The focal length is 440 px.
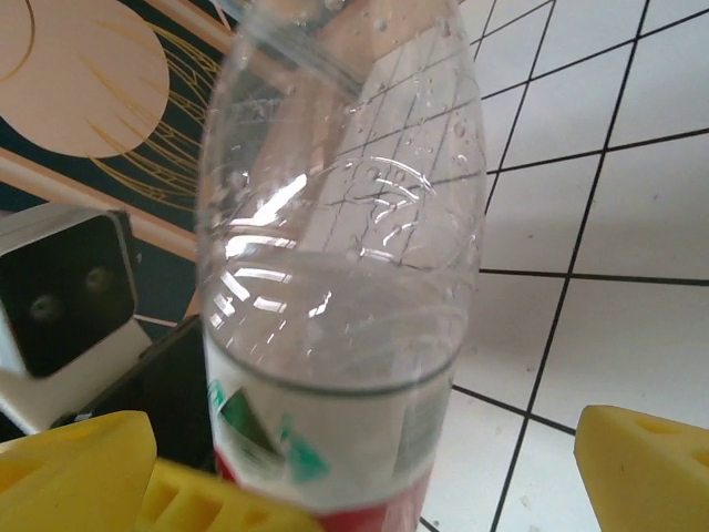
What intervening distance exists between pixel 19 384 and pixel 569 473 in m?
0.271

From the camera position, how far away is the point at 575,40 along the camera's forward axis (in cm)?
39.3

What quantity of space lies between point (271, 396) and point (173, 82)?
760 millimetres

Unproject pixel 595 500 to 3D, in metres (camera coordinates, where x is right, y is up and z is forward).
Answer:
(0.048, -0.046, 0.087)

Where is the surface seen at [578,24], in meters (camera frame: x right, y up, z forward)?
(0.206, 0.225, 0.397)

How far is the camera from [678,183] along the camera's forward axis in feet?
0.878

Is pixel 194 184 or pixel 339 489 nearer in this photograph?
pixel 339 489

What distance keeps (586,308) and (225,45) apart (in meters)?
0.731

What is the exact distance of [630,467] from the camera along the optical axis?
7.6 centimetres

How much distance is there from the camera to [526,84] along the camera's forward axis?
42.5cm

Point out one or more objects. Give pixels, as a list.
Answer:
- bottle [343, 333]

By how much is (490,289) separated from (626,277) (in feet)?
0.347

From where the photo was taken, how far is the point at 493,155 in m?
0.422

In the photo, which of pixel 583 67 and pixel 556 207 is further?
pixel 583 67

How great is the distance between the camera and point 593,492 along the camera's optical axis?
88 mm

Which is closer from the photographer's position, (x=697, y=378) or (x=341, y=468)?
(x=341, y=468)

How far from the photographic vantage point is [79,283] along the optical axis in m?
0.135

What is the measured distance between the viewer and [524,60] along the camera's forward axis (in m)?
0.441
